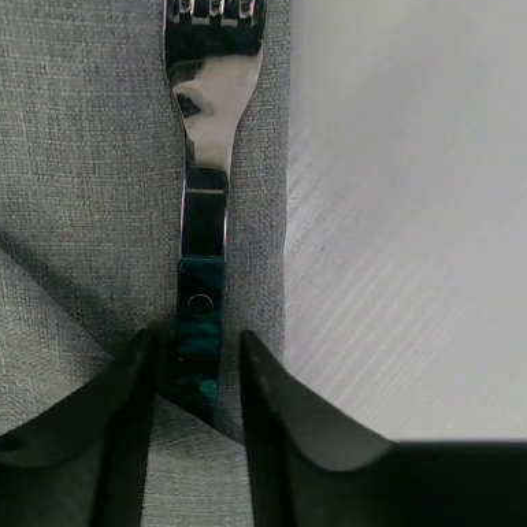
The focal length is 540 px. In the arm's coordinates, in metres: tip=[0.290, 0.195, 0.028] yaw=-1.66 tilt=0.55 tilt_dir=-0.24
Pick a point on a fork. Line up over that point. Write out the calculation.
Fork: at (212, 32)
Where the gripper would land: (194, 339)
Error right in the picture: about 0.005 m
Error up in the picture: about 0.078 m
Picture right, in the arm's axes = (cos(yaw), sin(yaw)) = (cos(-1.66), sin(-1.66)) = (-0.089, -0.996)
Picture up, in the arm's axes = (-sin(yaw), cos(yaw)) = (0.996, -0.089)
Move = error right * picture right + error up * picture up = 0.005 * (-0.089, -0.996) + 0.078 * (0.996, -0.089) = (0.077, -0.012) m
Target = tip + move = (0.290, 0.195) + (0.077, -0.012) = (0.367, 0.183) m
Length of the move = sqrt(0.077^2 + (-0.012)^2) = 0.078 m
Lined up already (within 0.02 m)? 0.078 >= 0.02, so no
